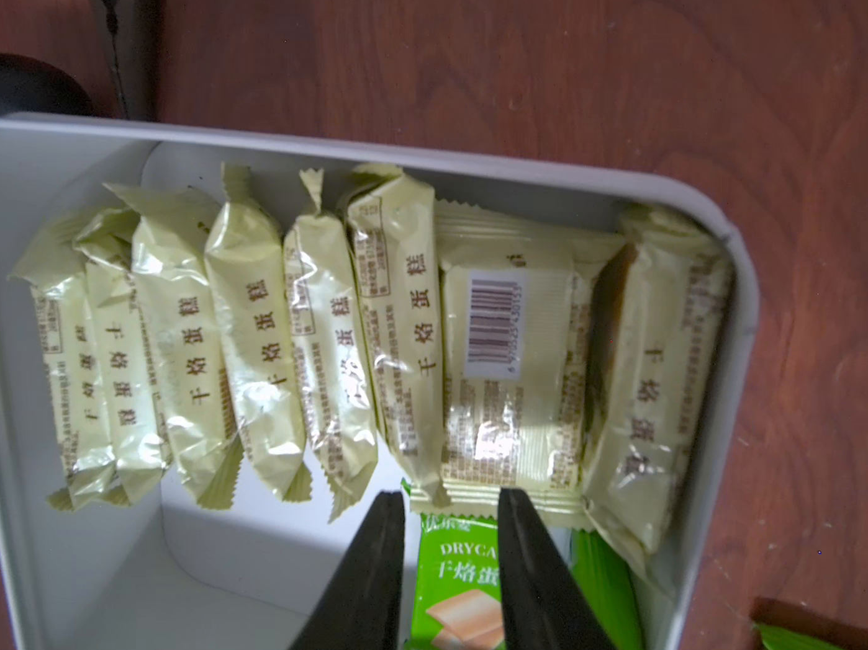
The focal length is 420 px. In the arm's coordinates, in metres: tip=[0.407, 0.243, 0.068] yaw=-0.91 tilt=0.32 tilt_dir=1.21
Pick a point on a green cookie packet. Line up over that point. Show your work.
Green cookie packet: pixel (459, 608)
Going straight down, the gripper lands at: (473, 467)
Error right in the image ≈ -0.007 m
Error up in the image ≈ -0.063 m
Image right, in the arm's axes = (cos(yaw), sin(yaw)) = (cos(-0.91), sin(-0.91)) = (0.614, -0.790)
Image up, in the arm's axes = (-sin(yaw), cos(yaw)) = (0.790, 0.614)
Move = error right * image right + error up * image up = -0.007 * (0.614, -0.790) + (-0.063) * (0.790, 0.614) = (-0.054, -0.033) m
Target = tip + move = (0.407, 0.243) + (-0.054, -0.033) = (0.353, 0.210) m
Distance to move = sqrt((-0.054)^2 + (-0.033)^2) = 0.063 m
Lined up before the move (within 0.02 m)? 0.063 >= 0.02, so no
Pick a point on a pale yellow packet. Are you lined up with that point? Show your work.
Pale yellow packet: pixel (244, 251)
Going straight down, the gripper lands at: (473, 467)
Error right in the image ≈ -0.059 m
Error up in the image ≈ 0.055 m
Image right, in the arm's axes = (cos(yaw), sin(yaw)) = (cos(-0.91), sin(-0.91)) = (0.614, -0.790)
Image up, in the arm's axes = (-sin(yaw), cos(yaw)) = (0.790, 0.614)
Move = error right * image right + error up * image up = -0.059 * (0.614, -0.790) + 0.055 * (0.790, 0.614) = (0.007, 0.080) m
Target = tip + move = (0.407, 0.243) + (0.007, 0.080) = (0.414, 0.323) m
Distance to move = sqrt(0.007^2 + 0.080^2) = 0.080 m
Lined up (within 0.02 m)? 0.080 >= 0.02, so no
